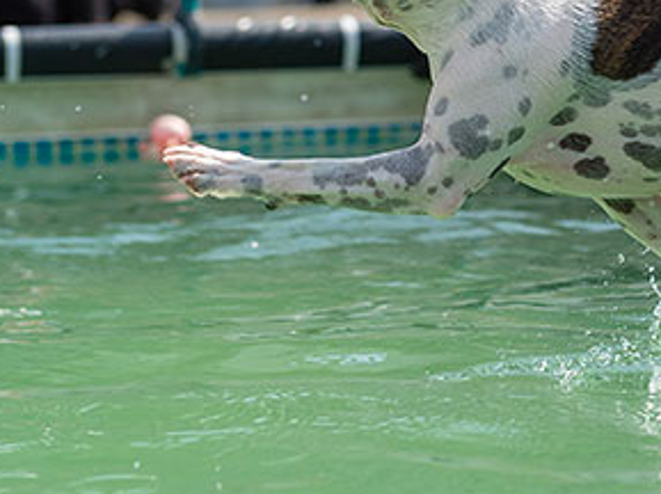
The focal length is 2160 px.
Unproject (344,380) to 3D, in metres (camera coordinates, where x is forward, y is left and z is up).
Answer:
(5.28, -0.03, -0.33)

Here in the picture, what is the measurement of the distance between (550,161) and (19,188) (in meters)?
4.73

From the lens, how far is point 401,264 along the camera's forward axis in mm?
7114

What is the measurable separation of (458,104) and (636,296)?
205 centimetres

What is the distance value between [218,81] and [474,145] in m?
6.01

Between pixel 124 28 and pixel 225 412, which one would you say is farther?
pixel 124 28

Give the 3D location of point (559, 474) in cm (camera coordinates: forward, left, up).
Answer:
(436, -46, -46)

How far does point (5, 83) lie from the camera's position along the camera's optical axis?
10115 mm

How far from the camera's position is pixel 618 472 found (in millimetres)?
4358

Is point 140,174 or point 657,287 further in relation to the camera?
point 140,174

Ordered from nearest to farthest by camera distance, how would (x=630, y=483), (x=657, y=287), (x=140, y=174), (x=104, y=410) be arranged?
(x=630, y=483), (x=104, y=410), (x=657, y=287), (x=140, y=174)

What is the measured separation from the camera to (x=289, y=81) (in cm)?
1070

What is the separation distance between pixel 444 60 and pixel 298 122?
6034mm

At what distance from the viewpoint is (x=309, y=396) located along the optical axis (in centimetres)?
510

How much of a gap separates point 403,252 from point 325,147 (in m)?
3.31

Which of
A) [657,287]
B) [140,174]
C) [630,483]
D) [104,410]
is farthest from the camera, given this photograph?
[140,174]

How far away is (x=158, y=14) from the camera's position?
11757 millimetres

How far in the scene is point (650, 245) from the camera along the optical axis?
208 inches

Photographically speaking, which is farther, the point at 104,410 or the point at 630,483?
the point at 104,410

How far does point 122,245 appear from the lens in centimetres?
764

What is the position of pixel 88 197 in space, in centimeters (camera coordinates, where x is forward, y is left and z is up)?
(890, 100, 20)

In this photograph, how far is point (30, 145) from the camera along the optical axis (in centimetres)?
1024

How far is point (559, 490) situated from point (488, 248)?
3232mm
